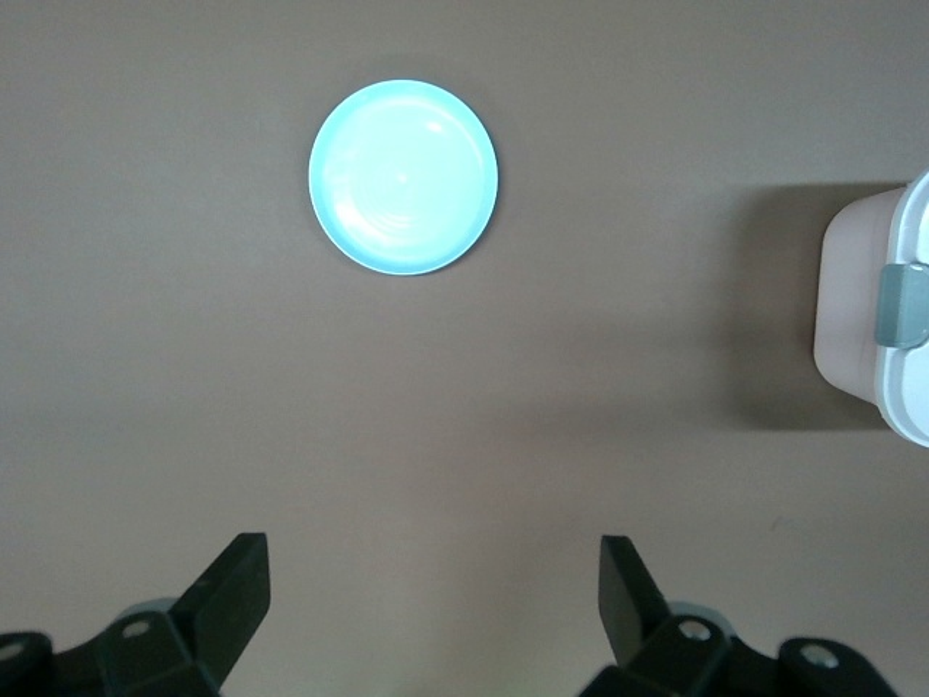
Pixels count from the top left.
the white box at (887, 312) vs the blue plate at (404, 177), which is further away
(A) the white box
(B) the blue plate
(B) the blue plate
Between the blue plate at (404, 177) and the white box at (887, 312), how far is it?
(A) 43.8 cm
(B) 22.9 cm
(A) 43.8 cm
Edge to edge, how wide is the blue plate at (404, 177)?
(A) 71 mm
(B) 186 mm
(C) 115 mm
(B) 186 mm
